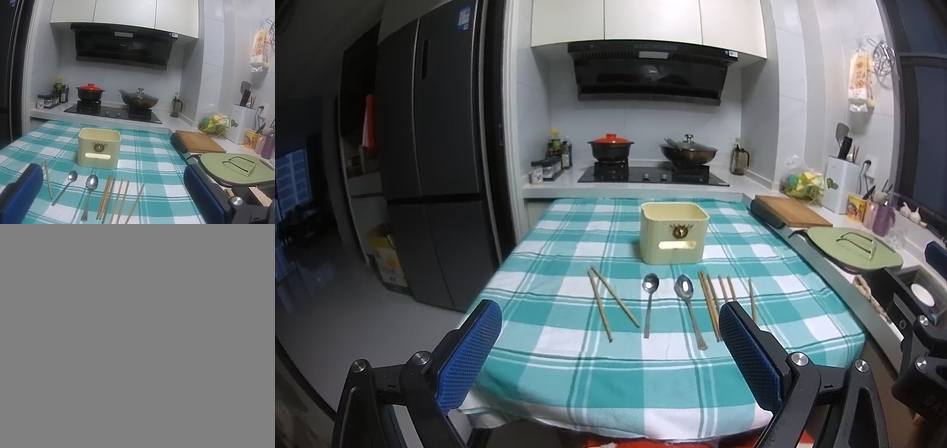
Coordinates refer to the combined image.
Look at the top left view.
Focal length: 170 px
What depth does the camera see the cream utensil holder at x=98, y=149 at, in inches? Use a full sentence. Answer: The depth of the cream utensil holder at x=98, y=149 is 24.2 inches.
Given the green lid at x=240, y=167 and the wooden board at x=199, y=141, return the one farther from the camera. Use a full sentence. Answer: Between the green lid at x=240, y=167 and the wooden board at x=199, y=141, the object deeper in the scene is the wooden board.
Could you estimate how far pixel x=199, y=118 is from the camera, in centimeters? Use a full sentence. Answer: Along the camera's viewing axis, pixel x=199, y=118 is 129.7 centimeters out.
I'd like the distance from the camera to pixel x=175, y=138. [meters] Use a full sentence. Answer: The distance from the camera to pixel x=175, y=138 is 0.999 meters.
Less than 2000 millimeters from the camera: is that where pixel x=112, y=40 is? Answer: Yes.
